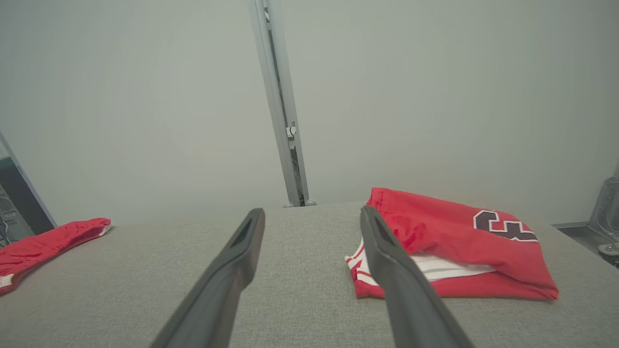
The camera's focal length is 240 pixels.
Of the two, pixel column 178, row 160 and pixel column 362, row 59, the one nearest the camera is pixel column 362, row 59.
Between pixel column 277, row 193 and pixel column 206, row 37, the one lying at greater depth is pixel column 277, row 193.
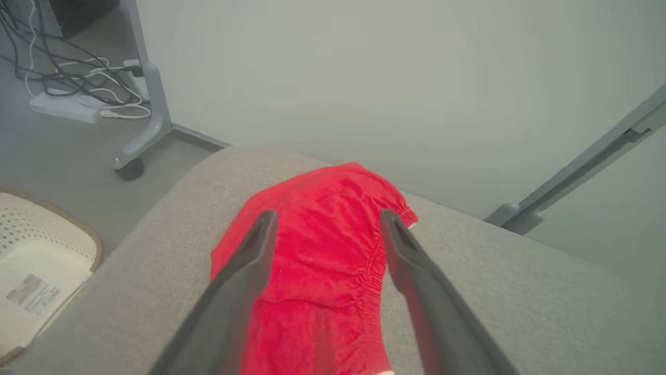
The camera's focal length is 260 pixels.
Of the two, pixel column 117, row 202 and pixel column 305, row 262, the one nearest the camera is pixel column 305, row 262.
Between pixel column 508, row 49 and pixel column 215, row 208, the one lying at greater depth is pixel column 508, row 49.
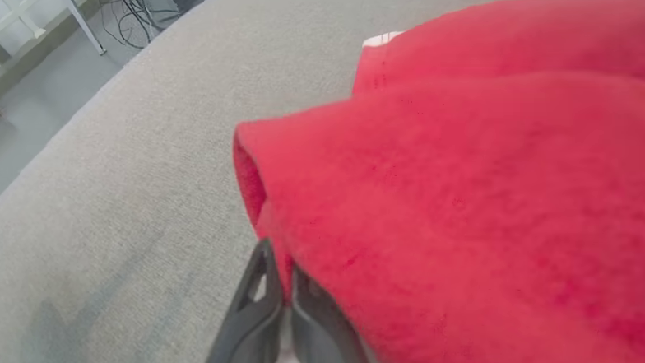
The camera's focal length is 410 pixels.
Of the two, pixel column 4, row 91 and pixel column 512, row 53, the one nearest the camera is pixel column 512, row 53.
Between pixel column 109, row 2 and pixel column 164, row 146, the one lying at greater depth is pixel column 109, row 2.
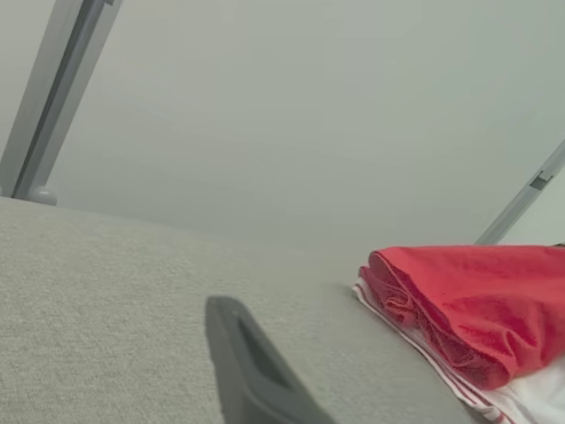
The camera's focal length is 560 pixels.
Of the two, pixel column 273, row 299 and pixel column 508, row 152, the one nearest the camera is pixel column 273, row 299.
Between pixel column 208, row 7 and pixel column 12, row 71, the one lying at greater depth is pixel column 208, row 7.
